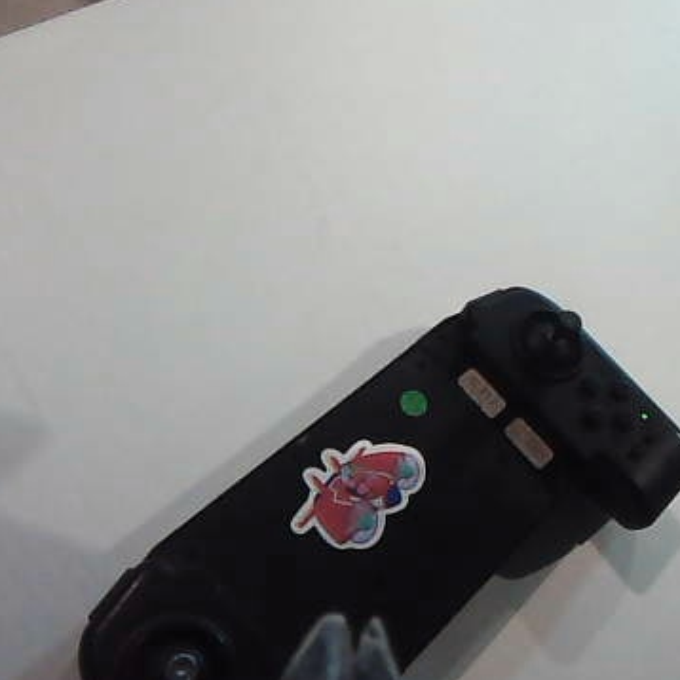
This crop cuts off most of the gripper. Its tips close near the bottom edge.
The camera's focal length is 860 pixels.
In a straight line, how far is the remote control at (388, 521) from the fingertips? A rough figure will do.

roughly 8in

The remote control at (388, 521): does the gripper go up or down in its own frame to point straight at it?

down

